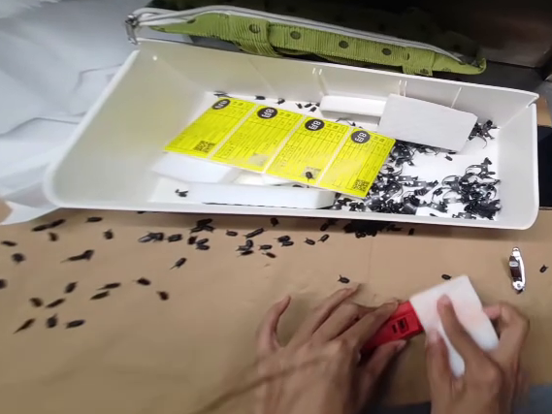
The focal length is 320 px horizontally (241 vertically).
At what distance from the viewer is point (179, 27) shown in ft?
0.998

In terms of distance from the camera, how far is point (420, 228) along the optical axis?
0.338 metres

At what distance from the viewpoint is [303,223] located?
37.7 centimetres

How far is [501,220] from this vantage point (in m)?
0.301

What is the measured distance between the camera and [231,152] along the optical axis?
0.379m

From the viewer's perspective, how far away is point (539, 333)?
0.893 ft

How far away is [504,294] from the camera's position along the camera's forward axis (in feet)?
0.972

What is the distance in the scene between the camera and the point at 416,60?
25.8 cm

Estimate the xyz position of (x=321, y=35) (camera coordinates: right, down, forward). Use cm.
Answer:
(2.2, -19.2, 27.1)

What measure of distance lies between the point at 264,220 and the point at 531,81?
0.420 meters

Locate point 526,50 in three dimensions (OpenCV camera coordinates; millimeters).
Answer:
(295, -273, 306)

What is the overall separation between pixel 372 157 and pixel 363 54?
13.6cm

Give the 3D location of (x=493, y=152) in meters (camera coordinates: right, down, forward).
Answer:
(0.228, -0.073, 0.321)

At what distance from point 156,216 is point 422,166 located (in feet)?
0.856

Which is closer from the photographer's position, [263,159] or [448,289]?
[448,289]

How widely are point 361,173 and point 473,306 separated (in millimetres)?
200

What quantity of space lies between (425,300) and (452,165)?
0.600 feet

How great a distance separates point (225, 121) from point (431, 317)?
32.1 centimetres

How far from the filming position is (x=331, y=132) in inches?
13.82
